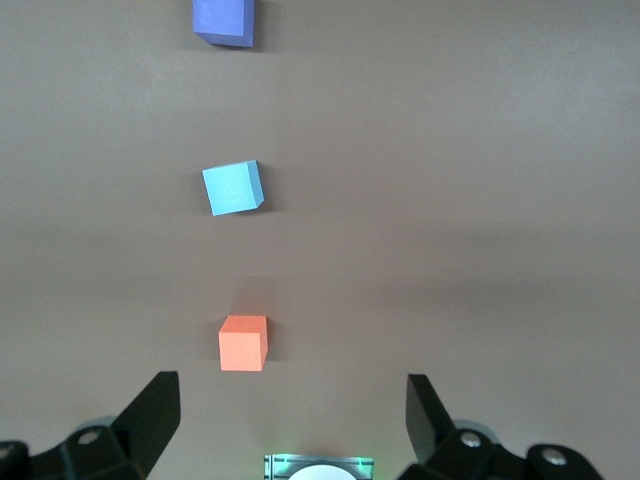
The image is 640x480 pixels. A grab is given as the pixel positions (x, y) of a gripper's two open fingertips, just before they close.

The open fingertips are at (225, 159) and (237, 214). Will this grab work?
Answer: Yes

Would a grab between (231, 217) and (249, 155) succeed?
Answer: Yes

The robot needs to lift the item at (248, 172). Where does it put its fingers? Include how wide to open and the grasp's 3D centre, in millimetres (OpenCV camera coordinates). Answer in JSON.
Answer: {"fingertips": [[208, 202], [263, 171]], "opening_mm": 88, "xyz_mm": [-119, -75, 531]}

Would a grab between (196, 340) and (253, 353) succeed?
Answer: No

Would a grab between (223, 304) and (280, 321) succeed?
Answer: No

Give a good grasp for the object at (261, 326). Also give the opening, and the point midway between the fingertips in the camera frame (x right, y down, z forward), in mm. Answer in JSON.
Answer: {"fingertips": [[217, 341], [271, 342]], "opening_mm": 83, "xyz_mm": [-120, 154, 595]}

